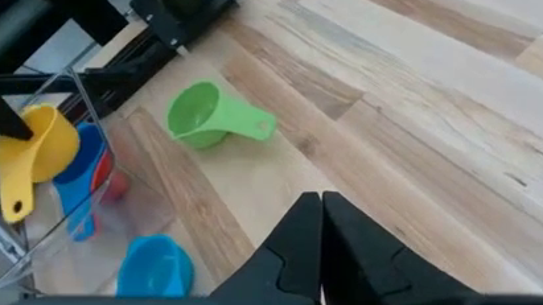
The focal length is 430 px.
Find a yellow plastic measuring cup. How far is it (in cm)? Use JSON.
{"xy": [33, 160], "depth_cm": 40.2}
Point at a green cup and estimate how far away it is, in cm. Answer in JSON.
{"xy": [218, 120], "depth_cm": 42.4}
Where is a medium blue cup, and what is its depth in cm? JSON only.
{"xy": [157, 268], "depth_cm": 39.4}
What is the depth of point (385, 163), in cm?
35.9
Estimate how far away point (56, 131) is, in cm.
42.3
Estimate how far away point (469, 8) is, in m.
0.406
